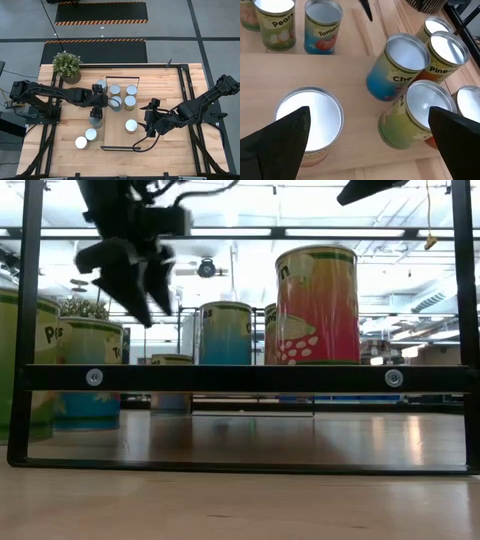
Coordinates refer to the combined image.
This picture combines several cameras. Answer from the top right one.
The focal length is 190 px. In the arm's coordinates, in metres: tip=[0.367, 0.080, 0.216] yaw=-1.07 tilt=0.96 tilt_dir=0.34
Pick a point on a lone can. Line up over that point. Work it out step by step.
Lone can: pixel (325, 119)
Where the gripper would land: (331, 167)
Error right in the picture: about -0.021 m
Error up in the picture: about 0.030 m
Picture right, in the arm's axes = (cos(yaw), sin(yaw)) = (cos(-1.07), sin(-1.07)) = (0.480, -0.877)
Picture up, in the arm's axes = (-sin(yaw), cos(yaw)) = (0.877, 0.480)
Move = error right * picture right + error up * picture up = -0.021 * (0.480, -0.877) + 0.030 * (0.877, 0.480) = (0.016, 0.033) m
Target = tip + move = (0.367, 0.080) + (0.016, 0.033) = (0.383, 0.113) m
Length of the move = sqrt(0.016^2 + 0.033^2) = 0.037 m
Lined up already (within 0.02 m)? 0.037 >= 0.02, so no
